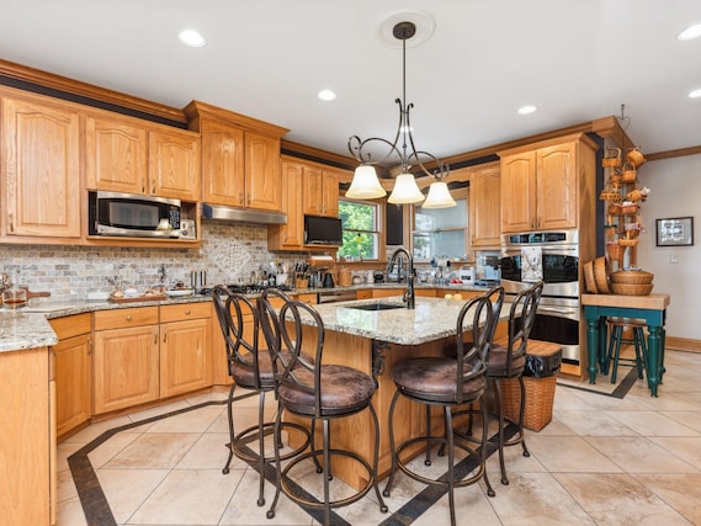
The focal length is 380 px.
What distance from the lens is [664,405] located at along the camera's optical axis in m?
3.08

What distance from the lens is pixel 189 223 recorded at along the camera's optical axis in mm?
3463

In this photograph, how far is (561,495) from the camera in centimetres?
189

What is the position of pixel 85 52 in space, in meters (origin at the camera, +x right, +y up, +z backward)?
(-1.81, 1.44, -2.54)

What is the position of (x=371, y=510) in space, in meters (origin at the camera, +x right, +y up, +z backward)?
(0.10, -1.17, -1.77)

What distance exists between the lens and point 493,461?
224 cm

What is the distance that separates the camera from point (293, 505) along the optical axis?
5.94 feet

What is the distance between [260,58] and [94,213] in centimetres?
175

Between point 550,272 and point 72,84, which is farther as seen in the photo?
point 550,272

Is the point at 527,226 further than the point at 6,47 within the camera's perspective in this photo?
Yes

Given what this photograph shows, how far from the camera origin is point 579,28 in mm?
2341

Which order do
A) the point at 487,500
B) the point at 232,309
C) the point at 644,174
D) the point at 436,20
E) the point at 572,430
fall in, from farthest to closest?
the point at 644,174
the point at 232,309
the point at 572,430
the point at 436,20
the point at 487,500

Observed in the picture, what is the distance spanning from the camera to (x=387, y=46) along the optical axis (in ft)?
8.23

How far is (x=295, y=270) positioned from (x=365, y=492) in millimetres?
3108

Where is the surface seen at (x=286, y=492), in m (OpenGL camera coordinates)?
(-0.30, -1.06, -1.73)

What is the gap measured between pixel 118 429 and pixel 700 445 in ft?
12.7

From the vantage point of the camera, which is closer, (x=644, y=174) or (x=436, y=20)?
(x=436, y=20)

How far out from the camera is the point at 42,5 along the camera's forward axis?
2.10 m

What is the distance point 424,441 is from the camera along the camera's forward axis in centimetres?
217

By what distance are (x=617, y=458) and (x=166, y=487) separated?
257 centimetres

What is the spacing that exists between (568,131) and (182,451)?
4.53 metres

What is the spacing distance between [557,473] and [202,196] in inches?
134

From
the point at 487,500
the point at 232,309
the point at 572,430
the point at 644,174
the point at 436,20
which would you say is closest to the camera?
the point at 487,500
